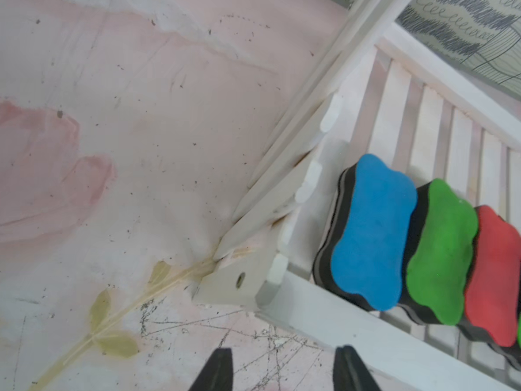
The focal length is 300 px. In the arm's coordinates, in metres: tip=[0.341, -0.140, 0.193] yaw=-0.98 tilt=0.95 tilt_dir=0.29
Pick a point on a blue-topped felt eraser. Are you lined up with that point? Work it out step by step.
Blue-topped felt eraser: at (360, 254)
Spot straight below the gripper: (203, 347)
Offset right in the image ≈ 0.044 m
Offset up in the image ≈ 0.040 m
Image right, in the arm's axes = (cos(yaw), sin(yaw)) = (cos(-0.98), sin(-0.98)) = (0.557, -0.830)
Image up, in the arm's axes = (-sin(yaw), cos(yaw)) = (0.830, 0.557)
Move = offset right · image right + offset up · image up = 0.044 · (0.557, -0.830) + 0.040 · (0.830, 0.557) = (0.058, -0.014) m
New position = tip + move = (0.341, -0.140) + (0.058, -0.014) = (0.399, -0.154) m
Distance to move = √(0.058² + (-0.014)²) = 0.060 m
Lined up (within 0.02 m)? 0.060 ≥ 0.02, so no
